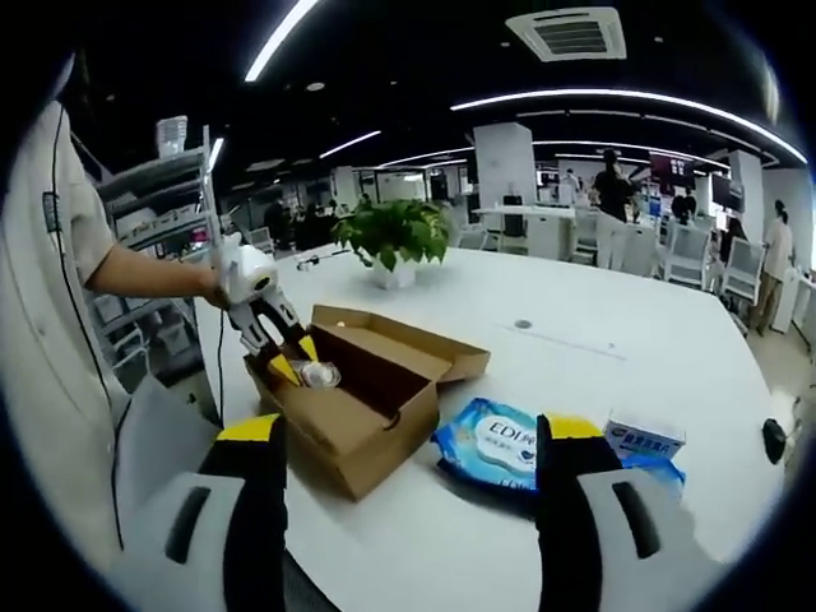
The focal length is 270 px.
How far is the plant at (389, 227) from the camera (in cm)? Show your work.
Physical size ≈ 20.1 cm
Edge pixels: (388, 202), (391, 271)
Apparent size = √((391 - 388)² + (271 - 202)²) = 69 px
Depth = focal length × physical size / apparent size = 270 × 20.1 / 69 = 78.7 cm
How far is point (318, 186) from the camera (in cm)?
570.4
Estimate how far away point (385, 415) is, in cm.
37.5
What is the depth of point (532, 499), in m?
0.214
